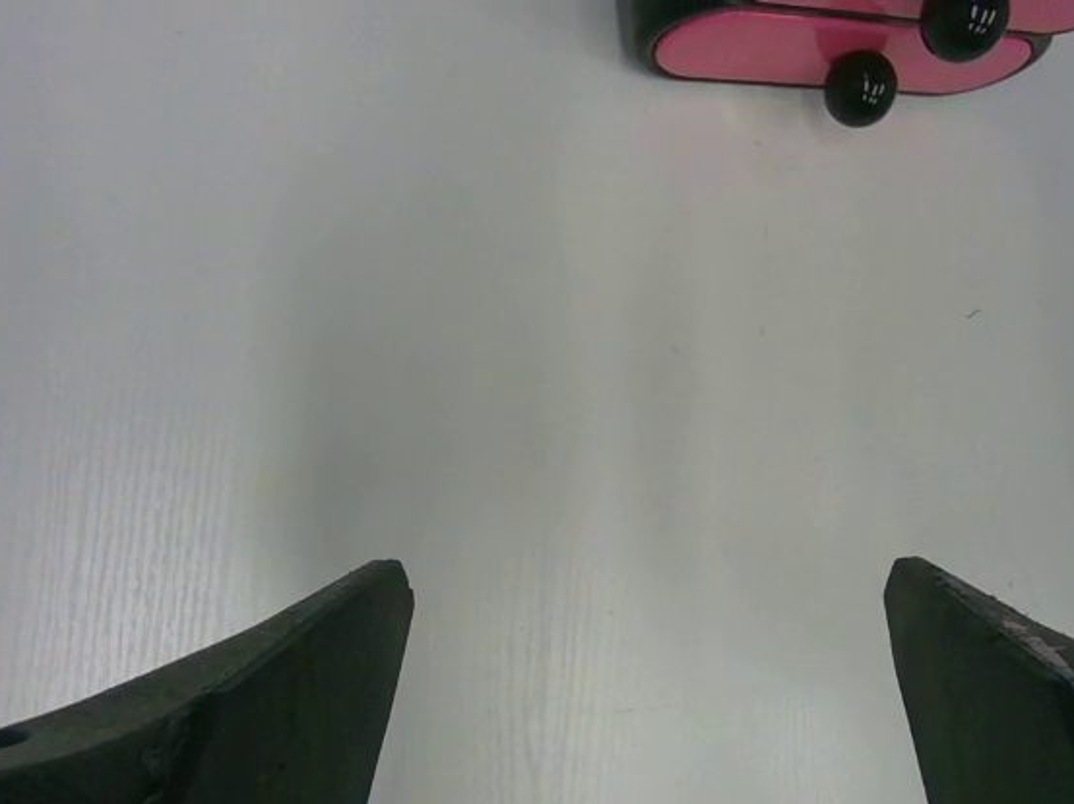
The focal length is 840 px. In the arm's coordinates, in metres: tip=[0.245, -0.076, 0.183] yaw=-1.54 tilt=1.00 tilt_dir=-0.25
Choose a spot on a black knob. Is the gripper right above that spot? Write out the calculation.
Black knob: pixel (863, 72)
Spot straight below the gripper: (467, 545)
Gap right in the picture ~ 0.147 m
Gap up in the picture ~ 0.187 m
Picture right, in the arm's axes = (cos(yaw), sin(yaw)) = (cos(-1.54), sin(-1.54)) = (0.031, -1.000)
Picture up, in the arm's axes = (-sin(yaw), cos(yaw)) = (1.000, 0.031)
Move = gap right * picture right + gap up * picture up = 0.147 * (0.031, -1.000) + 0.187 * (1.000, 0.031) = (0.192, -0.141) m
New position = tip + move = (0.245, -0.076) + (0.192, -0.141) = (0.437, -0.217) m
Length of the move = sqrt(0.192**2 + (-0.141)**2) = 0.238 m
Lined up (within 0.02 m)? 0.238 >= 0.02, so no
